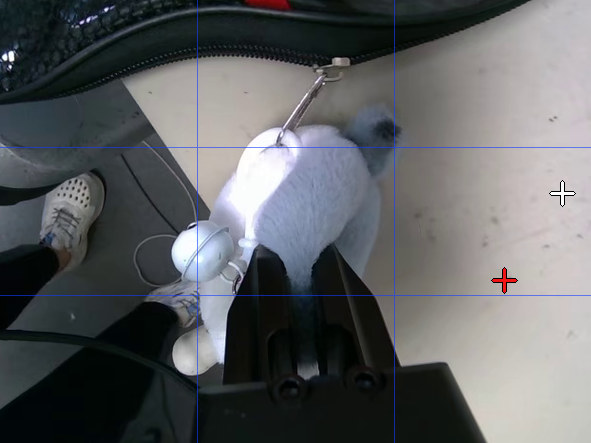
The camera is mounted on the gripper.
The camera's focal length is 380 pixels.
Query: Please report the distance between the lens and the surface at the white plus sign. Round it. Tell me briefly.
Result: Roughly 18 cm from the viewpoint.
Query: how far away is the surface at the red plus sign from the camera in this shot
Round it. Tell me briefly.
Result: Roughly 20 cm from the viewpoint.
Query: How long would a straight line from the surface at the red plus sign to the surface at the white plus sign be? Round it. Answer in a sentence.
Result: They're about 5 cm apart.
